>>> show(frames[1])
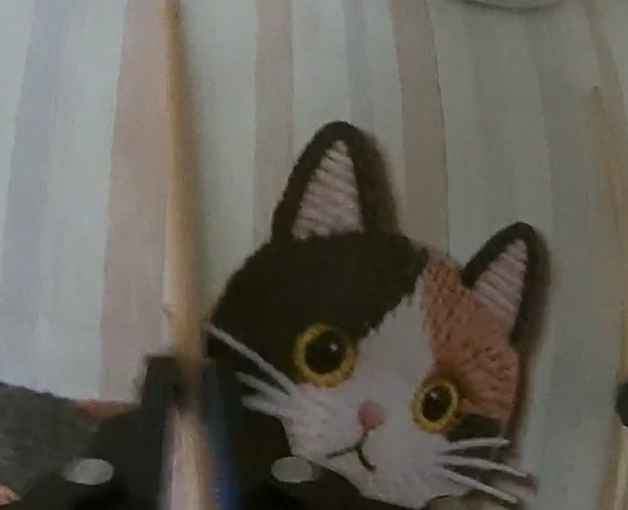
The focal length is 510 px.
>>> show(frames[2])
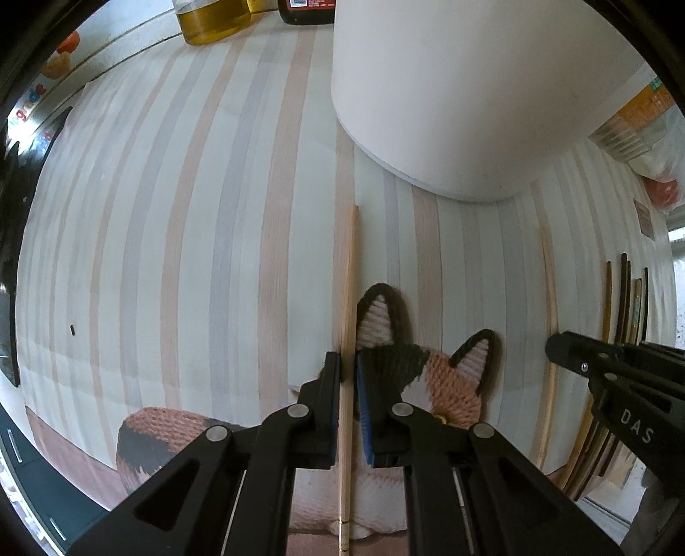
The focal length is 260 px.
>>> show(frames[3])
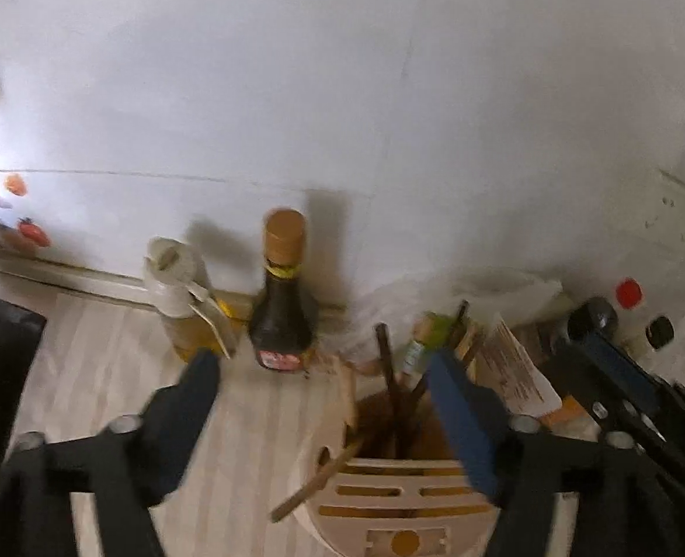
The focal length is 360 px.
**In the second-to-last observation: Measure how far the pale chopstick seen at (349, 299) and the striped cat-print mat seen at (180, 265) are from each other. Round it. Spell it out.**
Nine centimetres.

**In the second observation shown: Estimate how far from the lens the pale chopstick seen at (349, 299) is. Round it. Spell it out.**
Twelve centimetres.

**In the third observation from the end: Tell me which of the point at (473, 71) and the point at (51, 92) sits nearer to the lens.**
The point at (51, 92).

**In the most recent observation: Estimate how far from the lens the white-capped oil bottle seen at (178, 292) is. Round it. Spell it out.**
Thirty centimetres.

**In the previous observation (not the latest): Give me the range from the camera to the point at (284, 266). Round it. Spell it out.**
Twelve centimetres.

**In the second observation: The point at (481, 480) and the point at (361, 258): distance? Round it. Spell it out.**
Ten centimetres.

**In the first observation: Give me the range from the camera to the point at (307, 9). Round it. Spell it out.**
Fourteen centimetres.

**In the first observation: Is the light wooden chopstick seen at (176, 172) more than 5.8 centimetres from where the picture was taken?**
Yes.

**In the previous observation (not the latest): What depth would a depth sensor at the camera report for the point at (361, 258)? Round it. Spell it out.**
Thirteen centimetres.

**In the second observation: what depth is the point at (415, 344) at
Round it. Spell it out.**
Twelve centimetres.

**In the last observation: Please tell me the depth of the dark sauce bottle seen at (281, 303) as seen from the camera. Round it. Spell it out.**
Thirty-two centimetres.

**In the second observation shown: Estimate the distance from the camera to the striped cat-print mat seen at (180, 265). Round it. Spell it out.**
Twelve centimetres.

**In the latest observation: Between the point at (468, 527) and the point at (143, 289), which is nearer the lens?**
The point at (468, 527).

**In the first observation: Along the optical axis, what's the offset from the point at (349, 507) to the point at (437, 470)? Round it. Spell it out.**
Seven centimetres.

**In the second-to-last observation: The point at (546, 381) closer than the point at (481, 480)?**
No.

